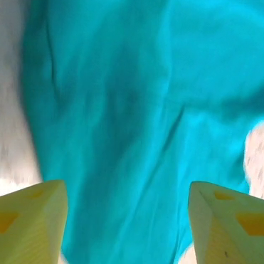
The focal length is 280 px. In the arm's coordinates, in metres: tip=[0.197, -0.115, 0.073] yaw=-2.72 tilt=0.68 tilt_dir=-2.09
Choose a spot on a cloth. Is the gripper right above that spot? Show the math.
Cloth: pixel (131, 100)
Spot straight below the gripper: (65, 150)
Gap right in the image ≈ 0.040 m
Gap up in the image ≈ 0.024 m
Image right, in the arm's axes = (cos(yaw), sin(yaw)) = (cos(-2.72), sin(-2.72)) = (-0.912, -0.409)
Image up, in the arm's axes = (-sin(yaw), cos(yaw)) = (0.409, -0.912)
Move = gap right × image right + gap up × image up = 0.040 × (-0.912, -0.409) + 0.024 × (0.409, -0.912) = (-0.027, -0.038) m
Goal = tip + move = (0.197, -0.115) + (-0.027, -0.038) = (0.170, -0.153) m
Length of the move = √((-0.027)² + (-0.038)²) = 0.047 m
Lined up (within 0.02 m)? 0.047 ≥ 0.02, so no
